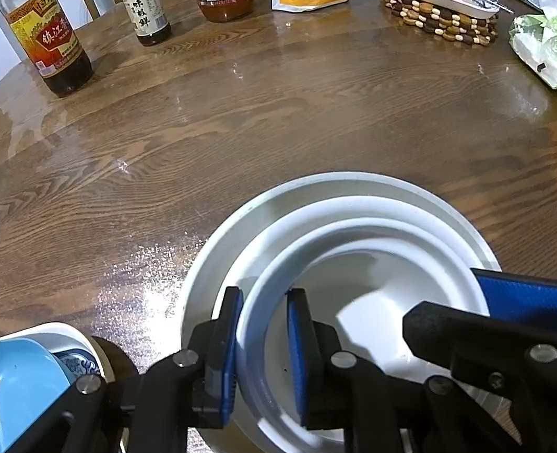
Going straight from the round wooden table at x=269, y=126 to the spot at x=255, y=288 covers 173 millimetres.
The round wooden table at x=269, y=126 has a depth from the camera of 241 millimetres.
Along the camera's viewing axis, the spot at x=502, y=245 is 178 millimetres out.
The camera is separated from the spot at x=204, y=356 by 82 millimetres.
